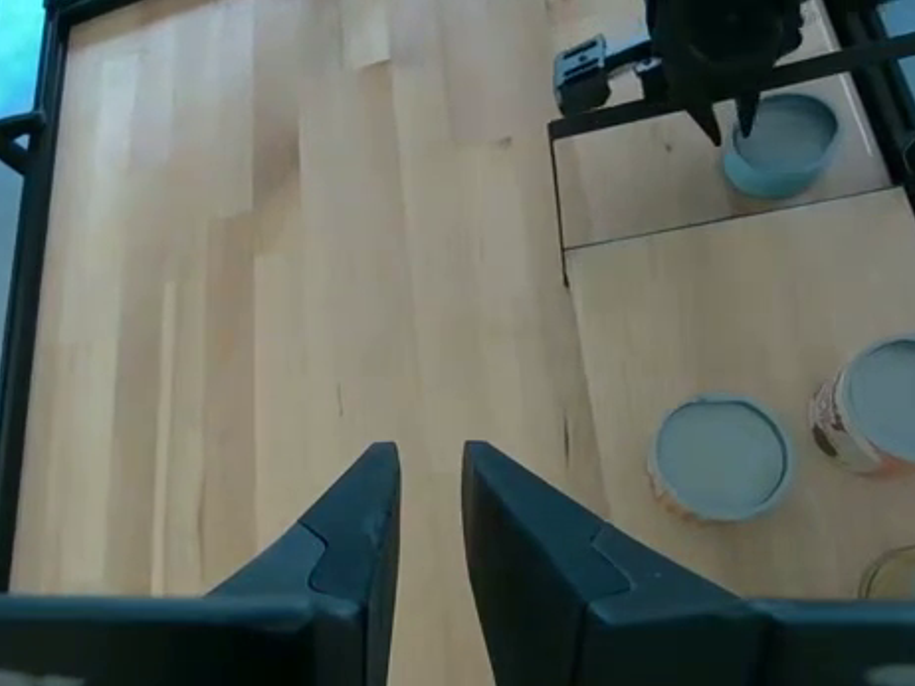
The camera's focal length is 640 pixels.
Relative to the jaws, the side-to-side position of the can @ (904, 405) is 25 centimeters right.
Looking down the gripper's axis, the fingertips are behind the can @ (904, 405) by 18 centimeters.
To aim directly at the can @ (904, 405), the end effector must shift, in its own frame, down.
